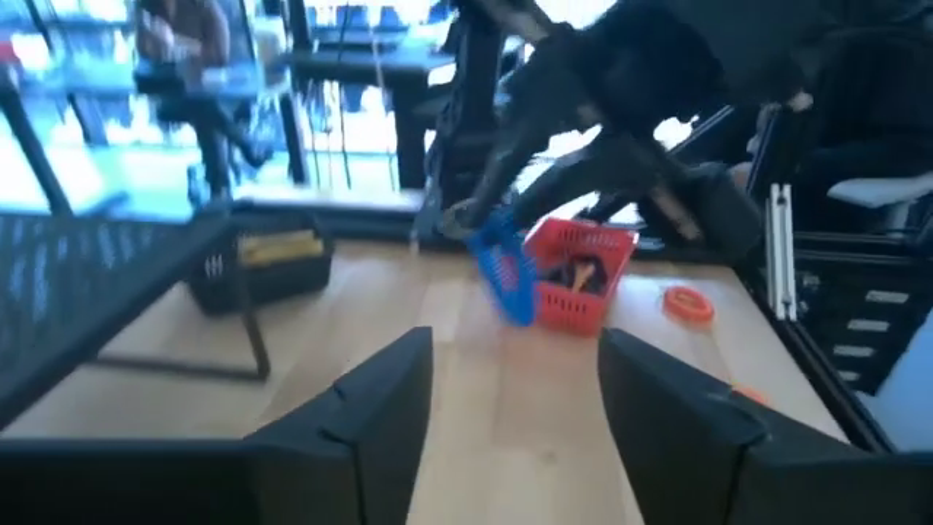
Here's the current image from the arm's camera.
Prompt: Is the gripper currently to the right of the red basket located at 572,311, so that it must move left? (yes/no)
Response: No

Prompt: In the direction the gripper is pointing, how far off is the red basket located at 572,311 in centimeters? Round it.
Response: 32 cm

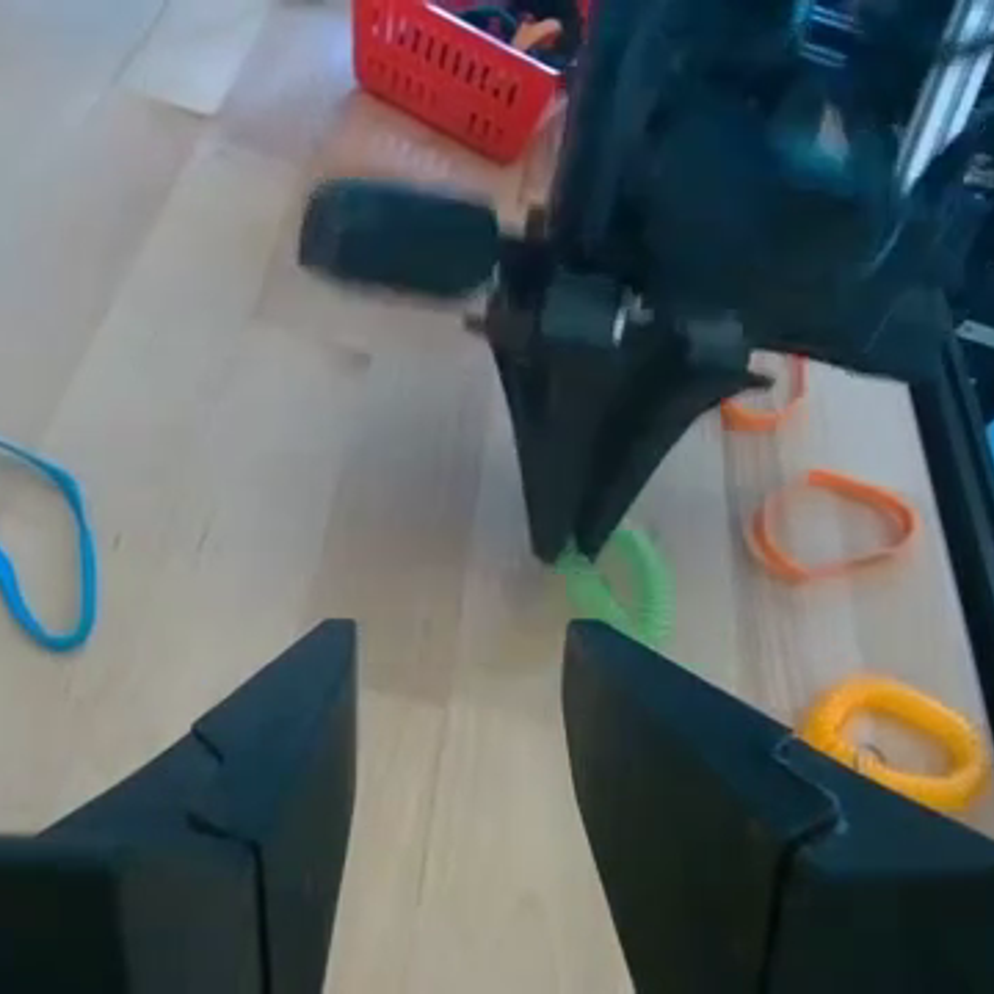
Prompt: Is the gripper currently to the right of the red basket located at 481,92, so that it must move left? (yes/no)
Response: No

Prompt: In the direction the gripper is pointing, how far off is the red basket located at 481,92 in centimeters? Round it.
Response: 33 cm

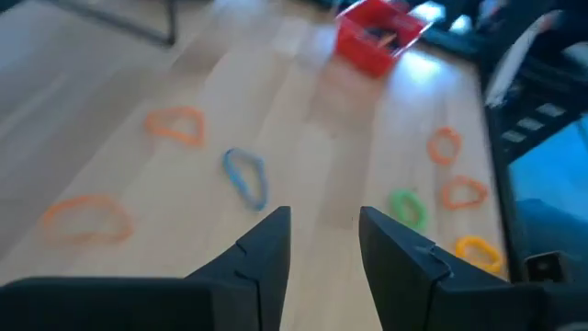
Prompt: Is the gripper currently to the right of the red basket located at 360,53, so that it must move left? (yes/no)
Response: No

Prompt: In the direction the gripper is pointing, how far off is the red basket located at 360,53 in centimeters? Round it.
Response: 39 cm

